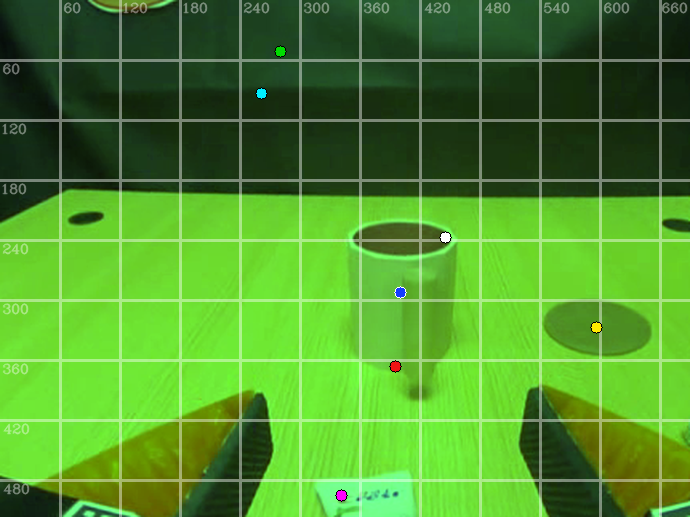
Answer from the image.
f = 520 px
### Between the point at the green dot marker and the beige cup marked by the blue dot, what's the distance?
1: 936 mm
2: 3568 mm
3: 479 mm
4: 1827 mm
3

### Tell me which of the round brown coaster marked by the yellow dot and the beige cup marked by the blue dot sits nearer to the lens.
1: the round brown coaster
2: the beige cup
2

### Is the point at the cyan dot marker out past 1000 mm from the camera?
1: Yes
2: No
2

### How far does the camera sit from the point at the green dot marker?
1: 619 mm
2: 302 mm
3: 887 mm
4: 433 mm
1

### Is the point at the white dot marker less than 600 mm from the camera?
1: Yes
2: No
1

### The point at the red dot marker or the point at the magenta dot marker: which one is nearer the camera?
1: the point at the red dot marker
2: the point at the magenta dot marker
2

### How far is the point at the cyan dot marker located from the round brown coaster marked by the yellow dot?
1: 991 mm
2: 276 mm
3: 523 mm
3

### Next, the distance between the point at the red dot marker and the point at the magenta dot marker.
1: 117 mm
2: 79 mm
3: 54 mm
1

